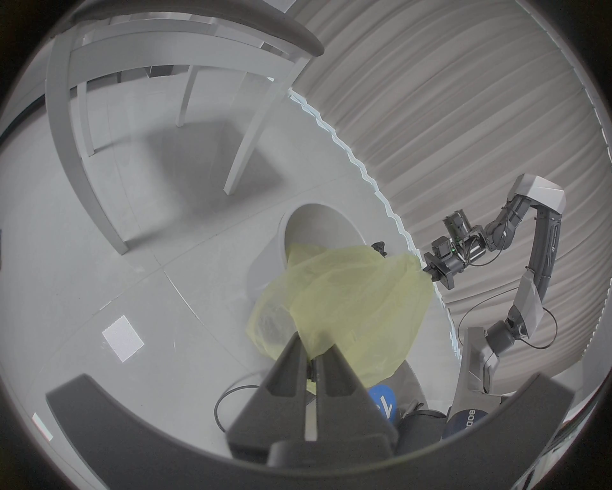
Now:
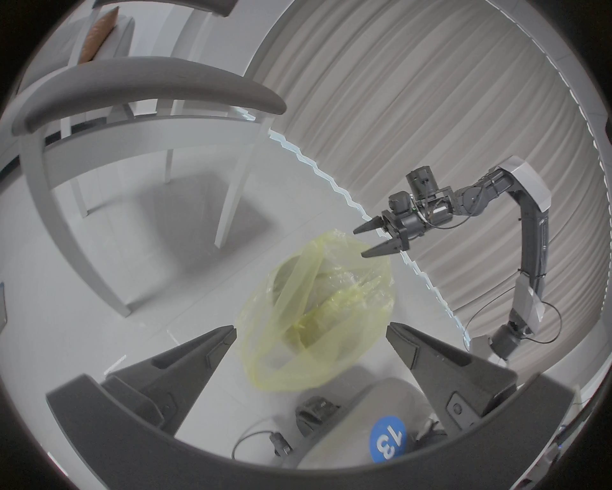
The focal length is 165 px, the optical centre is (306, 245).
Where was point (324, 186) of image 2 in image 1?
[340, 154]
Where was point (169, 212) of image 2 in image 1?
[179, 155]
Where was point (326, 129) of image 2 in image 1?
[350, 97]
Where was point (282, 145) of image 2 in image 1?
[302, 108]
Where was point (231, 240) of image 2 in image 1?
[241, 189]
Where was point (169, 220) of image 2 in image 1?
[178, 162]
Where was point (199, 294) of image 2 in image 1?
[201, 238]
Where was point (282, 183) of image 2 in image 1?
[299, 143]
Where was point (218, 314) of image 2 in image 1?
[220, 260]
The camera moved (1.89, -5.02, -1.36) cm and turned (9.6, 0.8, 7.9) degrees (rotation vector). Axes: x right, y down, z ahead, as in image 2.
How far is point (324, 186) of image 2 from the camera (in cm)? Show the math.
Match in image 1: (340, 154)
Lens distortion: too large to triangulate
Depth ≈ 131.1 cm
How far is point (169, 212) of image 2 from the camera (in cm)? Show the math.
Match in image 1: (179, 155)
Lens distortion: too large to triangulate
Depth ≈ 45.3 cm
